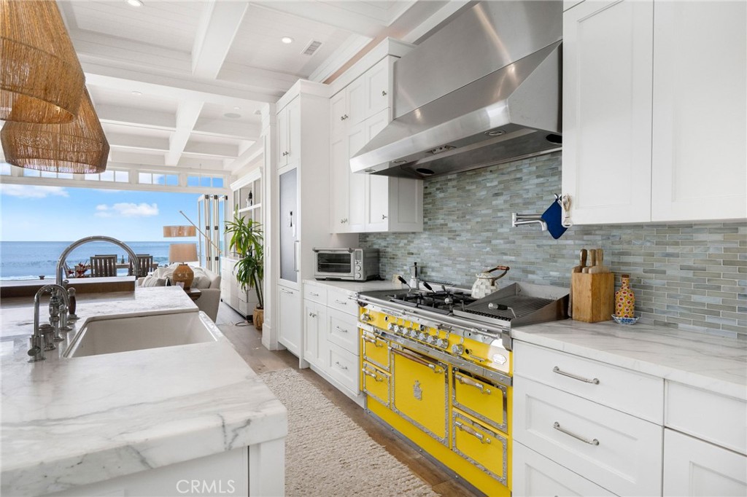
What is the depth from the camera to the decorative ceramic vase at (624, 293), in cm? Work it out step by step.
Opposite edges: (624, 274), (624, 318)
Physical span parallel to the image plane ≈ 21.8 cm
Span in the image = 318 − 274 = 44 px
Focal length ≈ 390 px
Distance from the camera = focal length × physical span ÷ span in the image = 390 × 21.8 ÷ 44 = 193.2 cm
